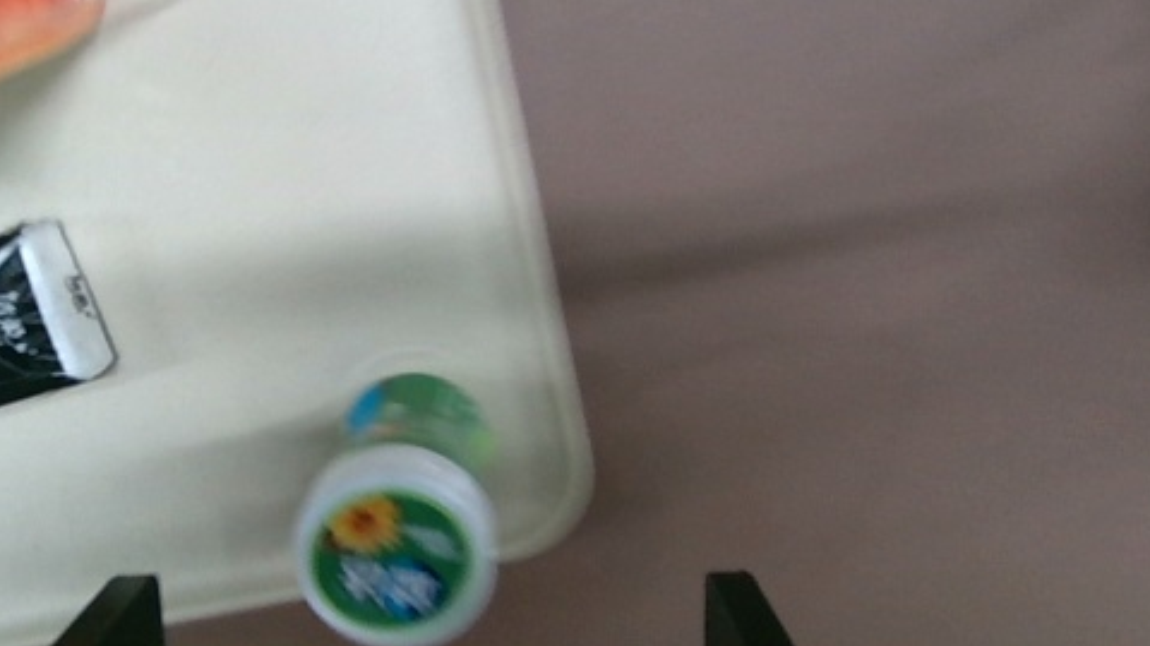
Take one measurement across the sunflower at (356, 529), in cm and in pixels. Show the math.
Physical size ≈ 2.0 cm
Edge pixels: (330, 539), (400, 515)
Apparent size = sqrt((400 - 330)^2 + (539 - 515)^2) = 74 px
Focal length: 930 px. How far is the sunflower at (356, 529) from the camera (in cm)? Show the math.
Distance = focal length * physical size / apparent size = 930 * 2.0 / 74 = 25.1 cm
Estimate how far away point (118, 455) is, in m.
0.331
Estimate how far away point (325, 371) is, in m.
0.325
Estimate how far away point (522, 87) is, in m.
0.304
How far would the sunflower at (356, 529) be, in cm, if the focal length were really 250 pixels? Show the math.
Distance = focal length * physical size / apparent size = 250 * 2.0 / 74 = 6.8 cm
